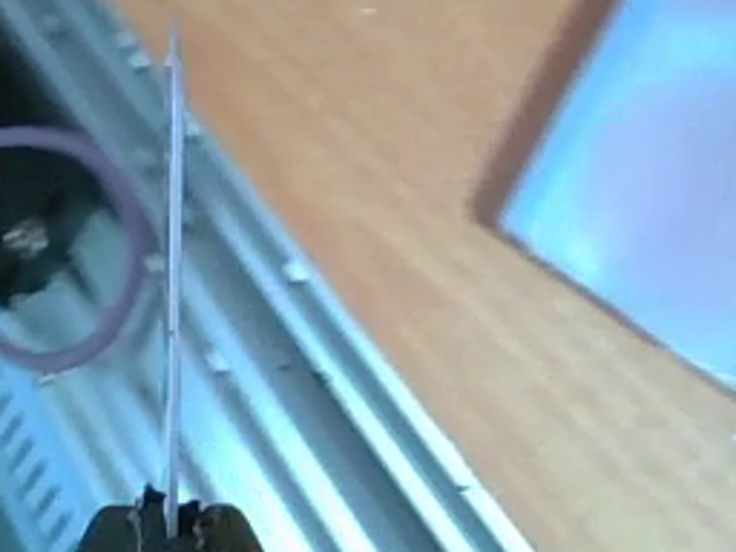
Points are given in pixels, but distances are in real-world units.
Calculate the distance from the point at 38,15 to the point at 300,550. 9.0 in.
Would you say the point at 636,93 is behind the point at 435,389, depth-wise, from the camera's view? No.
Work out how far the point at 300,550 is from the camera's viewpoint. 13.2 in.
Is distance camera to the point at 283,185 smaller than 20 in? Yes.
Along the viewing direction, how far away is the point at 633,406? 10.8 in.
